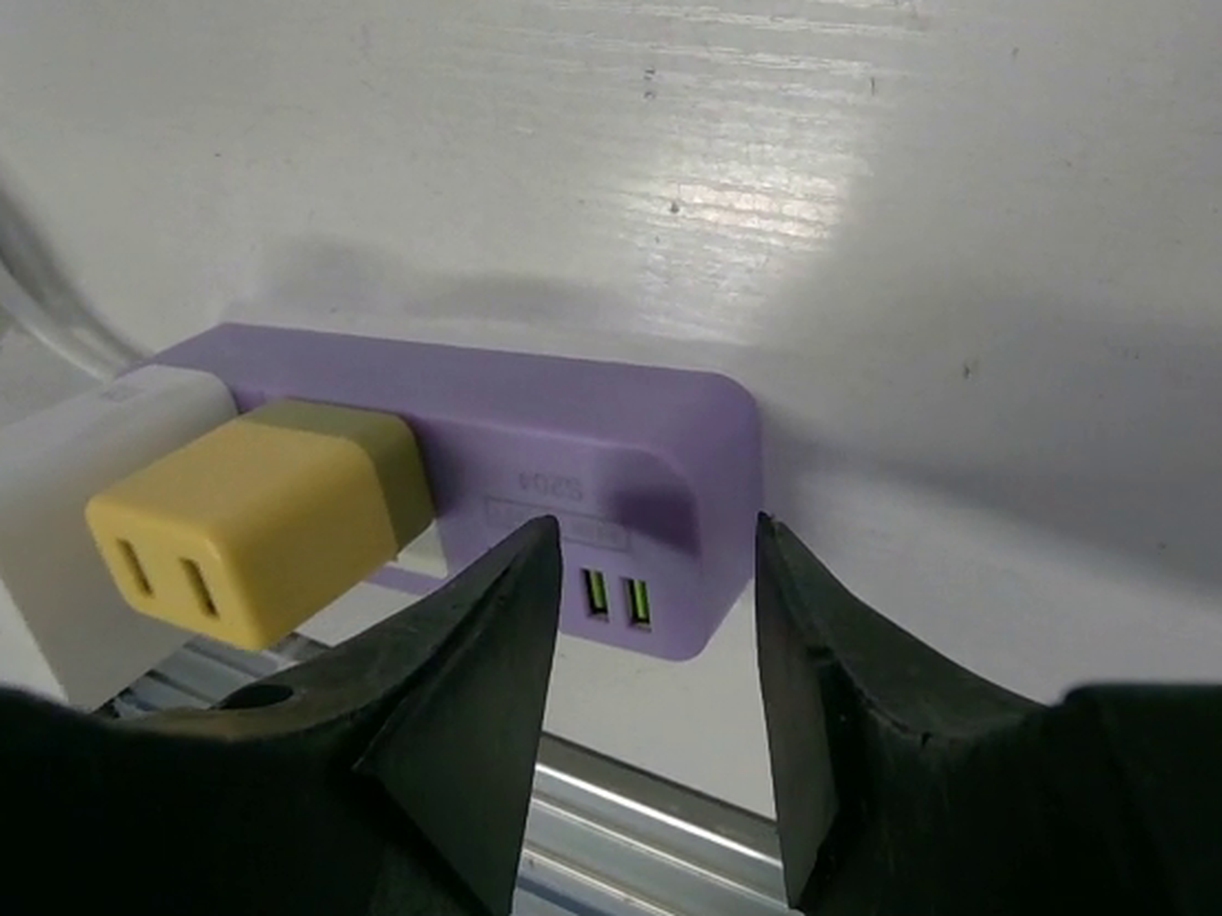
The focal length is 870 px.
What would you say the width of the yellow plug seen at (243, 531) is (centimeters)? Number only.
5.8
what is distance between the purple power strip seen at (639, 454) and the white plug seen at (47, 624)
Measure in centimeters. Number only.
11.6
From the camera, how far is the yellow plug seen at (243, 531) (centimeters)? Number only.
14.0
